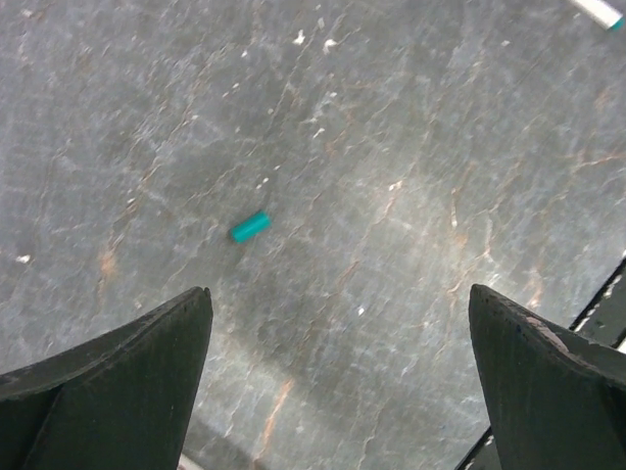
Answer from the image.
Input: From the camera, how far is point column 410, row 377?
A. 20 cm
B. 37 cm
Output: B
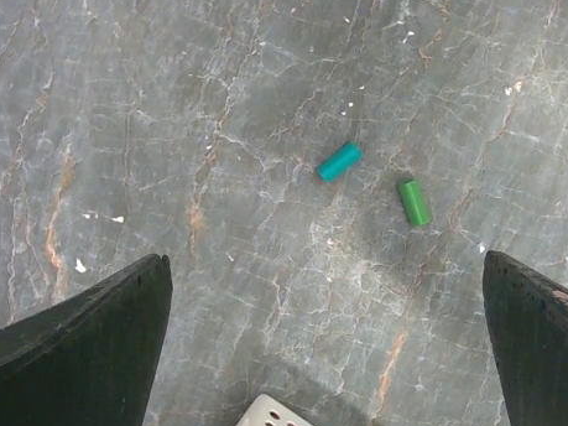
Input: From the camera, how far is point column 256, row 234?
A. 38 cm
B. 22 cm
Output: A
